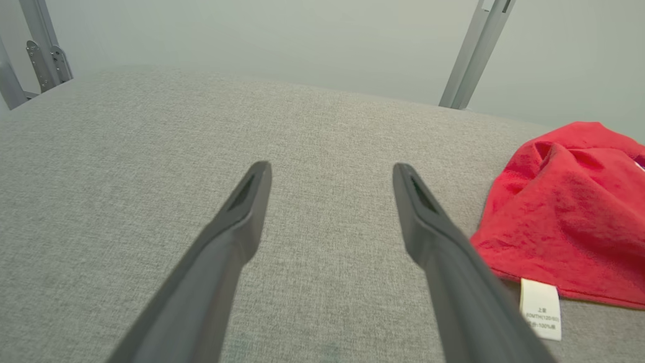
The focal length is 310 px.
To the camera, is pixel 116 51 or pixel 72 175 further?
pixel 116 51

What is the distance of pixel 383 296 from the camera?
0.628 feet

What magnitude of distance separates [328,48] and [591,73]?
60.0 cm

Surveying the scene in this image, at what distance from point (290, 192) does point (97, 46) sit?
0.767 meters

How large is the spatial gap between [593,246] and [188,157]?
12.20 inches

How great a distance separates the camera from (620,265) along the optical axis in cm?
20.1

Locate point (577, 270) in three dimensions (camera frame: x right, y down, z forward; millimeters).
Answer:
(171, 60, 204)

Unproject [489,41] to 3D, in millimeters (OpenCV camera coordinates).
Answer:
(363, -304, 635)

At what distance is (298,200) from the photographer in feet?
0.780

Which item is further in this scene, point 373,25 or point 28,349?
point 373,25

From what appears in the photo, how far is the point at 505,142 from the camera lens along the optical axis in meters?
0.357

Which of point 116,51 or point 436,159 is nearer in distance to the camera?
point 436,159

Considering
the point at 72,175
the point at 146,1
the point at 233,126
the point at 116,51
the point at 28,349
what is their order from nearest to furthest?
1. the point at 28,349
2. the point at 72,175
3. the point at 233,126
4. the point at 146,1
5. the point at 116,51

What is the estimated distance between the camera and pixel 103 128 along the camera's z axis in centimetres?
27.7

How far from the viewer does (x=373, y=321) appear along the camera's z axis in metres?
0.181

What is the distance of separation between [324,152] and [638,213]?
0.237 meters

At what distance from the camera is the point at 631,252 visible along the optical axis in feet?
0.635

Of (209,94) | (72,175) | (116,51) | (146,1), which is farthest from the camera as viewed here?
(116,51)

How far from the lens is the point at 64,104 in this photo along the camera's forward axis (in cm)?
30.8

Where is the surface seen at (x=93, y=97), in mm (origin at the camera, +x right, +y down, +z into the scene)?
(-257, -93, 322)

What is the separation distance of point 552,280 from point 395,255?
10.2 centimetres

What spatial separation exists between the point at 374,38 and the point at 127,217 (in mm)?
603

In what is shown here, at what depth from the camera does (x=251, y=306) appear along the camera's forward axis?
17.8 cm
